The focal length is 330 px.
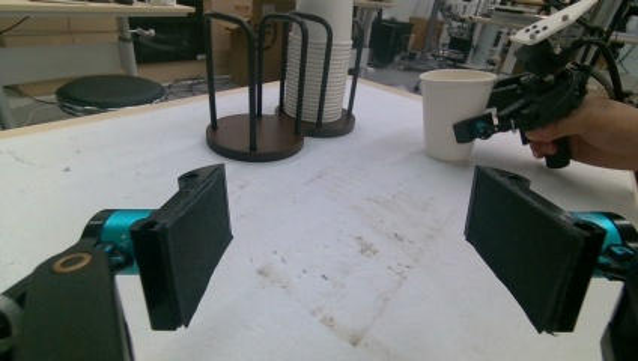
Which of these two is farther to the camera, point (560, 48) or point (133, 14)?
point (133, 14)

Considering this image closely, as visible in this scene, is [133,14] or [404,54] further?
[404,54]

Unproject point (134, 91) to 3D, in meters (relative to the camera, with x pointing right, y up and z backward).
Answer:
(-0.623, 0.303, -1.095)

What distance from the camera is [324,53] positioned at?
0.360 meters

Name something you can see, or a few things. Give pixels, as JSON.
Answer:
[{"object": "dark two-ring cup holder", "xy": [252, 139]}]

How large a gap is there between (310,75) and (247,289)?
10.31 inches

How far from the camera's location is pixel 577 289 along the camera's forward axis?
67 millimetres

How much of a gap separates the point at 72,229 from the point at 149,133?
0.163 m

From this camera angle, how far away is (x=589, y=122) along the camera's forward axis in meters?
0.321

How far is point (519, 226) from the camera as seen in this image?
82mm

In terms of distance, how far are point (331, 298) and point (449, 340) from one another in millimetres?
69

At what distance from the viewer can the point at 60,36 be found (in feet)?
5.549

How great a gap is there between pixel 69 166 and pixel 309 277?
238mm

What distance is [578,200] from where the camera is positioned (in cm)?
34.0

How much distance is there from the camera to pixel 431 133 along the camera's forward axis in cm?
37.6

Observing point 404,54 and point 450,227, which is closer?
point 450,227

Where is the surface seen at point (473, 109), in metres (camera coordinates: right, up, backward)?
(0.163, 0.076, -0.344)

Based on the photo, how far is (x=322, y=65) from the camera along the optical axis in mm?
367
